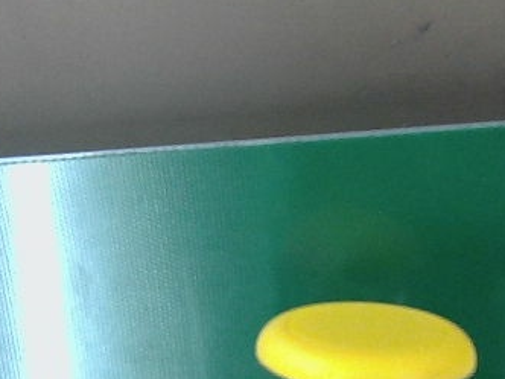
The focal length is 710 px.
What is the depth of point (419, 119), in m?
0.253
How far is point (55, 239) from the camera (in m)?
0.156
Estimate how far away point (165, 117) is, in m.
0.255
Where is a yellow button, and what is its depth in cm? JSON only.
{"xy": [362, 358], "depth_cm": 12.8}
